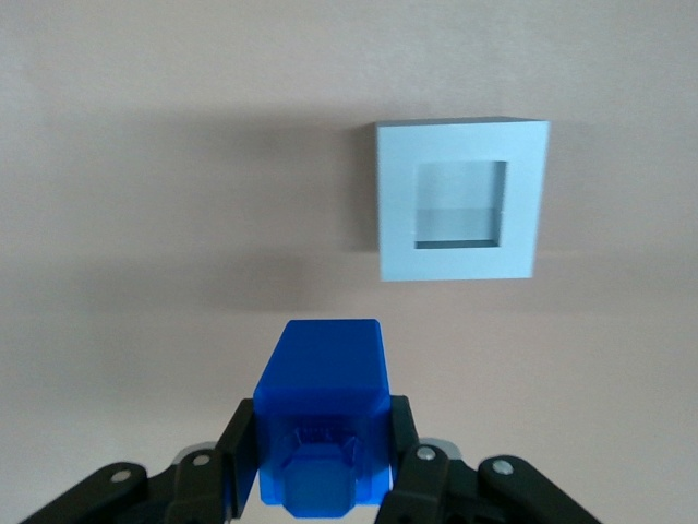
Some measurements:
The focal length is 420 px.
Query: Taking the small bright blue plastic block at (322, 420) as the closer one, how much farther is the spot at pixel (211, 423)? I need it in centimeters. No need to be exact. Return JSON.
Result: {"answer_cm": 25}
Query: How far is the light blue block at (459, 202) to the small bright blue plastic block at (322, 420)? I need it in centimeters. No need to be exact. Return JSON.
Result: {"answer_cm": 16}
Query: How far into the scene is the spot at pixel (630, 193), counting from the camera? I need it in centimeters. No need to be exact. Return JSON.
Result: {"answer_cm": 31}
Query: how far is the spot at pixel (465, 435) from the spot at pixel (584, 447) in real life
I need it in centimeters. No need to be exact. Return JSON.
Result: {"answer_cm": 11}
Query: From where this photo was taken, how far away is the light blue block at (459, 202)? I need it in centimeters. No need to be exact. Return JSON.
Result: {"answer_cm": 24}
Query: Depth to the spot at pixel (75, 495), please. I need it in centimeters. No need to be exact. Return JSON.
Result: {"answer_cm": 9}
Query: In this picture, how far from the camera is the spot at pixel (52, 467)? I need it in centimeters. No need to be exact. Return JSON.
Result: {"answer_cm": 40}
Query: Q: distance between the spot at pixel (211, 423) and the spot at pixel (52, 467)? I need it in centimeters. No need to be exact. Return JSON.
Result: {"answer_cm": 17}
